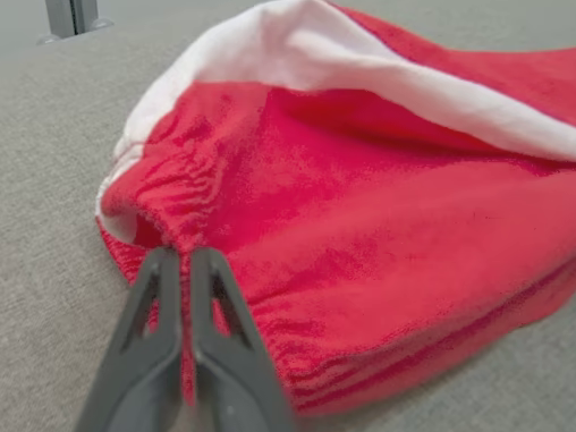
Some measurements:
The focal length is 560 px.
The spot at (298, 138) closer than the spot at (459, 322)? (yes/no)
no
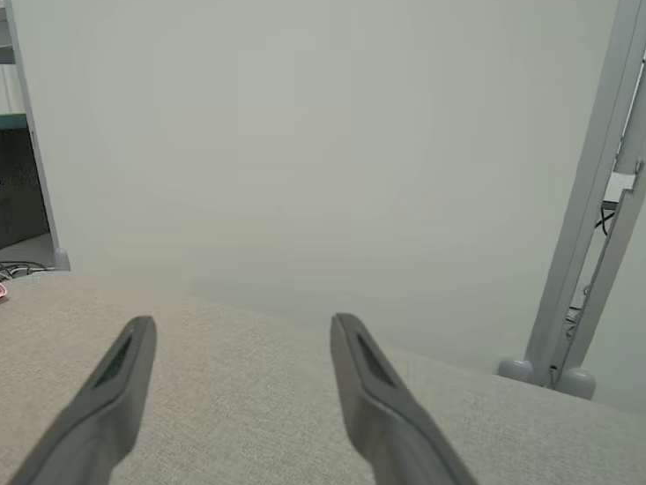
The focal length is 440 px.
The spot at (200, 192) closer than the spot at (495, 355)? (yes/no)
no
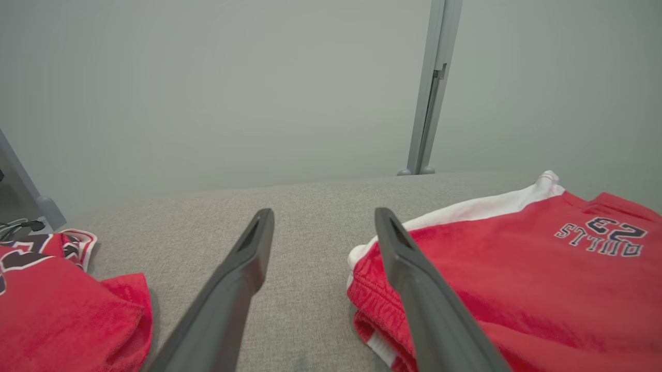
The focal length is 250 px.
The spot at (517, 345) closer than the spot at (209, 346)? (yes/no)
no
